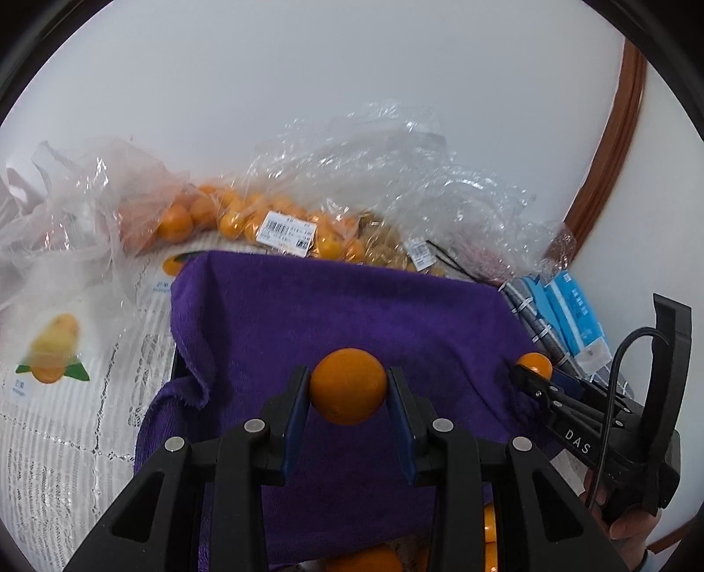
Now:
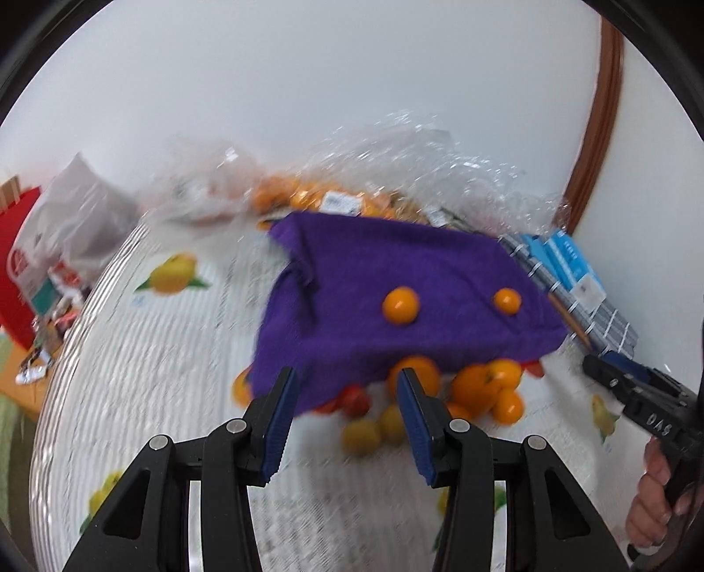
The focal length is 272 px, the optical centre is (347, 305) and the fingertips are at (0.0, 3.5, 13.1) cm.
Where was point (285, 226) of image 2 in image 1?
[185, 281]
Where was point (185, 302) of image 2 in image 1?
[62, 398]
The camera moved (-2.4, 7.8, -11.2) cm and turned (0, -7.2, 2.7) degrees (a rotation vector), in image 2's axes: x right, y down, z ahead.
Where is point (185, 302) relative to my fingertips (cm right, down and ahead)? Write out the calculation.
In image 1: (62, 398)
Lens distortion: too large to triangulate
Depth ≈ 23.3 cm
Right of the camera ≈ -15.9 cm
Down from the camera ≈ -0.4 cm
From the fingertips = (right, down, depth) − fingertips = (-15.9, -0.4, 23.3) − (0.0, 3.5, 13.1) = (-15.9, -3.9, 10.2) cm
Would the fingertips close on that exact spot? no
